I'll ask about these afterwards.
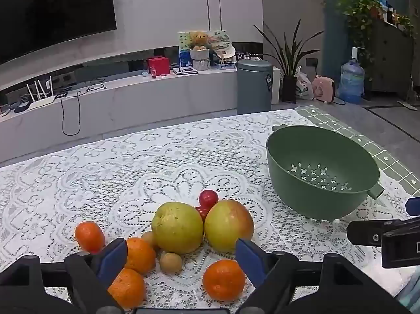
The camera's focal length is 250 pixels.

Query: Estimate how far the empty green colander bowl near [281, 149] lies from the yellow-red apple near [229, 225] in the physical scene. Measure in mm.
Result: 209 mm
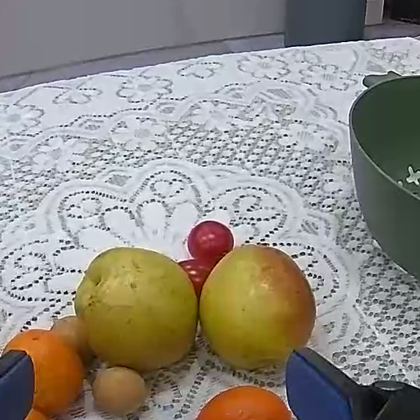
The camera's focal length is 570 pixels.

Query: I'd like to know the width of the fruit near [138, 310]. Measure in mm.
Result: 65 mm
